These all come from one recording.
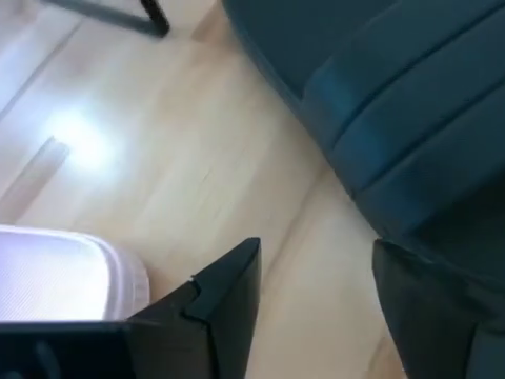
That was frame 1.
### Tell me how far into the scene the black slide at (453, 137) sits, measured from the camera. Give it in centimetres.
11.1 centimetres, roughly.

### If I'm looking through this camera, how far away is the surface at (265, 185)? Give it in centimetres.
Looks like 16.9 centimetres.

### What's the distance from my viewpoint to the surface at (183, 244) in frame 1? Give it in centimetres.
Close to 16.7 centimetres.

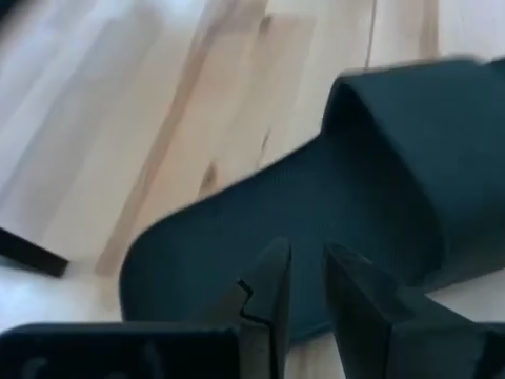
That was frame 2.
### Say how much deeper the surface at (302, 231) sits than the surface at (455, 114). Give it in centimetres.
3.7 centimetres more distance.

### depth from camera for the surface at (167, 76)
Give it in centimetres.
Maybe 26.1 centimetres.

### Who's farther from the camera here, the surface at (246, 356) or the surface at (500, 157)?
The surface at (500, 157), by depth.

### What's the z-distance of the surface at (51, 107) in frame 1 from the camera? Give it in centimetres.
The surface at (51, 107) in frame 1 sits about 22.3 centimetres away.

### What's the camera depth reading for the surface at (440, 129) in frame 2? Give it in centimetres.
It's about 12.8 centimetres away.

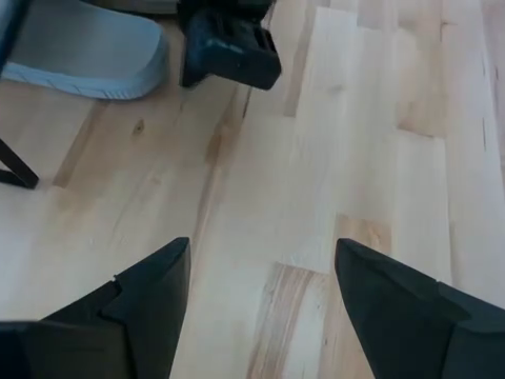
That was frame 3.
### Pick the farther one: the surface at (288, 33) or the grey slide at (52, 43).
The surface at (288, 33) is deeper.

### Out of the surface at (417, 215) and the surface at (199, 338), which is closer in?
The surface at (199, 338) is closest.

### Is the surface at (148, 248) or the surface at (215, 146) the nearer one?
Should be the surface at (148, 248).

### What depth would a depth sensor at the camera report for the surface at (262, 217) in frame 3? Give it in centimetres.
I'd estimate 25.6 centimetres.

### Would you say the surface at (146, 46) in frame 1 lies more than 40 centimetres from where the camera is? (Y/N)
N

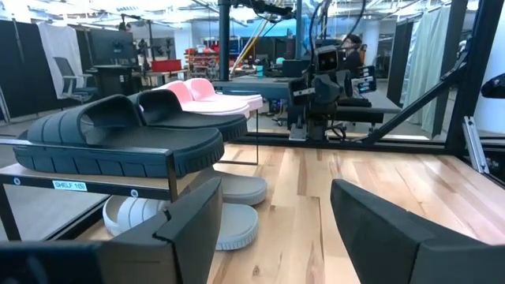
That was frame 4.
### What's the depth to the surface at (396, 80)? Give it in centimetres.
I'd estimate 338.1 centimetres.

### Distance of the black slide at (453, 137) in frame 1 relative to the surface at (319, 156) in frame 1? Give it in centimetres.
That's roughly 6.7 centimetres.

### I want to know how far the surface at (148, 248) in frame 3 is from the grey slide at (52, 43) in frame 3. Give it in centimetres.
approx 20.2 centimetres

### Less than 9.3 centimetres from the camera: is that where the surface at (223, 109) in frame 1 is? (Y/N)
N

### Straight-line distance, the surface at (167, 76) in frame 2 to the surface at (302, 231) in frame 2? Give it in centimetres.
The distance is about 16.6 centimetres.

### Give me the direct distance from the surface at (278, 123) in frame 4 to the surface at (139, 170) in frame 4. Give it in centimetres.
roughly 56.3 centimetres

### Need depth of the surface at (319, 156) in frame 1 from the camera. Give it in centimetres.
About 16.8 centimetres from the camera.

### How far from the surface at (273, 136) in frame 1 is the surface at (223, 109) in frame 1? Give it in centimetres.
It's about 3.5 centimetres.

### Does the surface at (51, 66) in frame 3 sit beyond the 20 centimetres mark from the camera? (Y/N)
Y

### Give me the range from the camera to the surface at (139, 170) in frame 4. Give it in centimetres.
Approximately 23.3 centimetres.

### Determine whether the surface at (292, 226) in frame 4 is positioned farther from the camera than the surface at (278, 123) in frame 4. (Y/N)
N

